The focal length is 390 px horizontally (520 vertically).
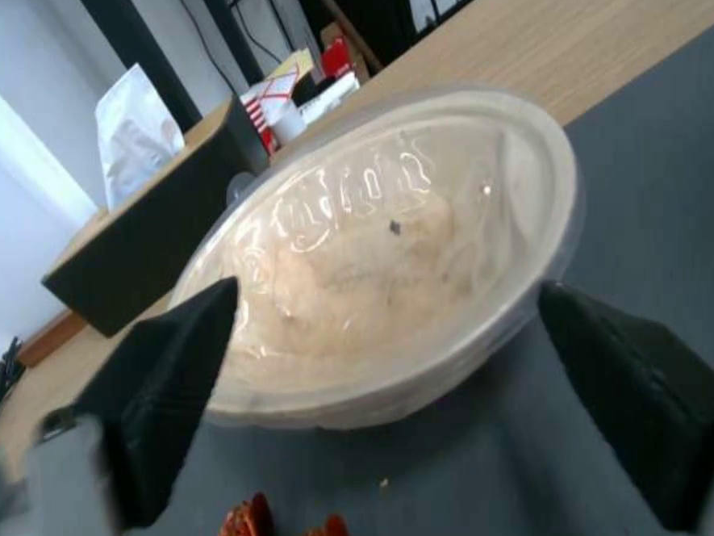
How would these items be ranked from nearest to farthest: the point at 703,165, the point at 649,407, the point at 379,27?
the point at 649,407
the point at 703,165
the point at 379,27

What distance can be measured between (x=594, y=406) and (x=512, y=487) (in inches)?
2.54

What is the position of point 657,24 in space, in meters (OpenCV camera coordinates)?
(0.196, -0.119, 0.255)

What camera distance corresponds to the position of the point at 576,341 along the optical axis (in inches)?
4.13

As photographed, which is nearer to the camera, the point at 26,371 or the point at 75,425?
the point at 75,425

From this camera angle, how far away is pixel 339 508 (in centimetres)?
18.2

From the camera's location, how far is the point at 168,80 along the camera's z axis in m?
0.56

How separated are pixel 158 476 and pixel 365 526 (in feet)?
0.38

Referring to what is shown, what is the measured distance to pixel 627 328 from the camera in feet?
0.30

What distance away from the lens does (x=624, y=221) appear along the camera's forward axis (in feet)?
0.62

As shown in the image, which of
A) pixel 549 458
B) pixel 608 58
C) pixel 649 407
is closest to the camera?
pixel 649 407

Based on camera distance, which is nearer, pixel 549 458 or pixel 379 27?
pixel 549 458

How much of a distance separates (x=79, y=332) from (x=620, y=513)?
0.57 meters

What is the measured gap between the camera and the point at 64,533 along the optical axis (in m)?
0.06

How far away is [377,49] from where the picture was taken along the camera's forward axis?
237.7 centimetres

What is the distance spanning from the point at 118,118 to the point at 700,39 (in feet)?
1.50

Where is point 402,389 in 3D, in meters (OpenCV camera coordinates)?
(0.016, 0.031, 0.133)

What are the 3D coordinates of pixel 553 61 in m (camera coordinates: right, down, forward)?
(0.146, -0.115, 0.291)

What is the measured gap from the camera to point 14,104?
426 millimetres

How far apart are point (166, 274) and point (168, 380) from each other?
35.0cm

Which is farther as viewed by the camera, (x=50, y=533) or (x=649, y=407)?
(x=649, y=407)

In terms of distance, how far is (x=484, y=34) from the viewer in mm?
372

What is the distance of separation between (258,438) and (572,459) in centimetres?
16.6
